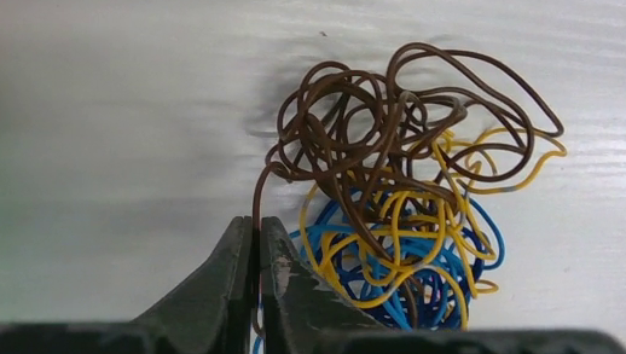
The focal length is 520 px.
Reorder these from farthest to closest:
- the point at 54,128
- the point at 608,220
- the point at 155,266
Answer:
the point at 608,220
the point at 155,266
the point at 54,128

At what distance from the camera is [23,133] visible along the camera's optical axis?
15.7 cm

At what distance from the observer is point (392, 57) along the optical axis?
179 millimetres

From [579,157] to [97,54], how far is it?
18.1 centimetres

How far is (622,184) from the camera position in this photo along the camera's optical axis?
8.68 inches

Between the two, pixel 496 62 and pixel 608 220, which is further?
pixel 608 220

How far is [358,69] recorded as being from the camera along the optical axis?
6.99 inches

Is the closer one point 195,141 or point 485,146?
point 195,141

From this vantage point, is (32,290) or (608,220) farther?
(608,220)

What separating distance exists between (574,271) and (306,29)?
153 mm

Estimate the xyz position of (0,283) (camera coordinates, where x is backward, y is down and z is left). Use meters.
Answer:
(-0.171, 0.037, 0.108)

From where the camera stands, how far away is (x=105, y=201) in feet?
0.559

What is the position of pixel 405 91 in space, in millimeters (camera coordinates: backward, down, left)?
(-174, -28, -30)

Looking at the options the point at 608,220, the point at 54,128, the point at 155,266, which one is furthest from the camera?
the point at 608,220

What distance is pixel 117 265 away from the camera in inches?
7.04

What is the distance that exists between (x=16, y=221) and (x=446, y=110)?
15.2cm

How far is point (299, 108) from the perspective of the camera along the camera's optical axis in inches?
6.53

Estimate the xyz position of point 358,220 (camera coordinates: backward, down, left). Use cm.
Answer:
(-16.1, 1.3, -1.3)

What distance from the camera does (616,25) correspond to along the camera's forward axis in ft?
0.646

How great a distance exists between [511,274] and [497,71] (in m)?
0.084

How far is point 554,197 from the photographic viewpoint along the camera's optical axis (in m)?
0.215

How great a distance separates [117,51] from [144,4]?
17 millimetres

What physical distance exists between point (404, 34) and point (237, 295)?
4.74 inches
